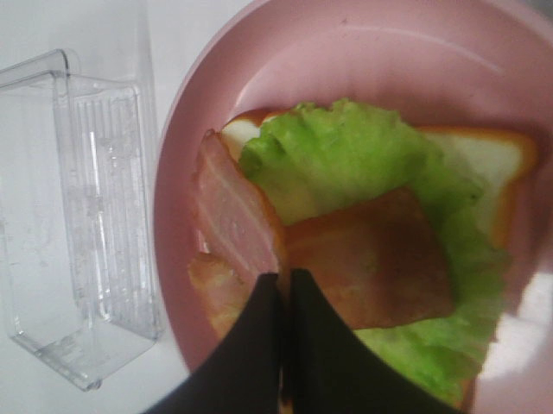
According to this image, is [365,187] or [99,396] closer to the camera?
[365,187]

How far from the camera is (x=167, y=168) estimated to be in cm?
21.5

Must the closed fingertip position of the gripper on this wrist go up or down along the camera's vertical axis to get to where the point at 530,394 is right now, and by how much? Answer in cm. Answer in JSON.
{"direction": "down", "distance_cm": 3.5}

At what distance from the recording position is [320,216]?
0.509ft

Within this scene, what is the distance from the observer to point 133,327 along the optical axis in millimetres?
303

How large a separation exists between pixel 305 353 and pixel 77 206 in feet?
0.995

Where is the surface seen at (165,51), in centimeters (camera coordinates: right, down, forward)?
(-6.4, -8.1, 25.1)

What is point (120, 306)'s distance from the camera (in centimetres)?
31.1

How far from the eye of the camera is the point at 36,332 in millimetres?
347

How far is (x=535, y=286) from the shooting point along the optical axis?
5.38 inches

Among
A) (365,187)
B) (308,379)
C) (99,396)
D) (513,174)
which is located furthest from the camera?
(99,396)

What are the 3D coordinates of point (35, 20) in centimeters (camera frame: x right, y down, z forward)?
(-19.4, -13.8, 35.2)

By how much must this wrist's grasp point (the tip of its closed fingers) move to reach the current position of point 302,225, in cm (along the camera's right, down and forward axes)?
(1.0, -1.8, 4.1)

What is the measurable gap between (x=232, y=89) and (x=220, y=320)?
0.105 meters

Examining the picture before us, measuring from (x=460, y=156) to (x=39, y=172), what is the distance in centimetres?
35.0

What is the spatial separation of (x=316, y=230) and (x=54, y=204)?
0.284 metres

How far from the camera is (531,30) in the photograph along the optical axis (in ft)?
0.362

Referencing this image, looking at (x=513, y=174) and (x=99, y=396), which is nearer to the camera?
(x=513, y=174)

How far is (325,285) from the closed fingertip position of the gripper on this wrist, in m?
0.037

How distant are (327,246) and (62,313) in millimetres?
303

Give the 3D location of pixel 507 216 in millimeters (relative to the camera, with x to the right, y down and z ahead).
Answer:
(66, 7, 125)

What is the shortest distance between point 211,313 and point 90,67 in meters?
0.203

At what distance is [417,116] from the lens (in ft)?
0.501

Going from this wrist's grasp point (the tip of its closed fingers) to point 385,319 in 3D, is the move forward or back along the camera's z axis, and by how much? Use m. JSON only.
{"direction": "forward", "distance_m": 0.023}

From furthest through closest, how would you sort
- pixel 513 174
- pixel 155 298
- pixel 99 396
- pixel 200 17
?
1. pixel 99 396
2. pixel 155 298
3. pixel 200 17
4. pixel 513 174

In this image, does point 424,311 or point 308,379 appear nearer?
point 308,379

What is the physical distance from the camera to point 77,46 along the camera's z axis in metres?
0.313
